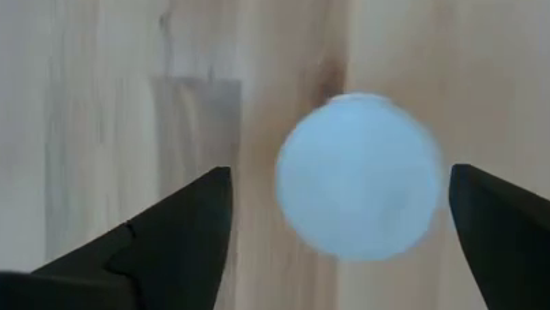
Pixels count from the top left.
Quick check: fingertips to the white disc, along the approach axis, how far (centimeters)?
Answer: Approximately 1 cm
